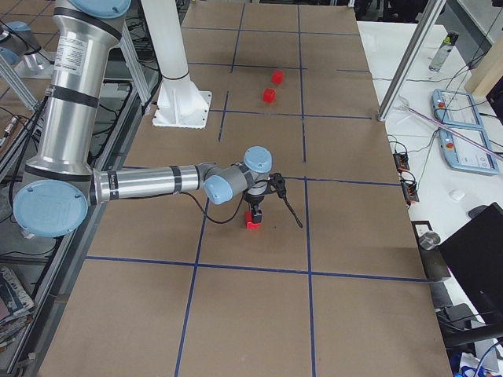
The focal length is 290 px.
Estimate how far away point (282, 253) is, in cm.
105.0
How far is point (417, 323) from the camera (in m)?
0.915
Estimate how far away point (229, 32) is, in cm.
193.7
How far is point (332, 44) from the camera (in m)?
1.859
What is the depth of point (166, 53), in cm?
117.8
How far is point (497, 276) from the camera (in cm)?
79.4
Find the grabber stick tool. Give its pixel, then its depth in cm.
(490, 149), 141.9 cm
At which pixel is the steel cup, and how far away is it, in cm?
(429, 240), 108.5 cm
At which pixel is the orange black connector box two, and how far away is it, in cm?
(409, 186), 129.7 cm
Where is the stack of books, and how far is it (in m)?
(16, 309), 1.522 m
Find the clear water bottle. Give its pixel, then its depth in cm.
(442, 53), 178.4 cm
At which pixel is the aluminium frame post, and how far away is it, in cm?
(431, 12), 102.0 cm
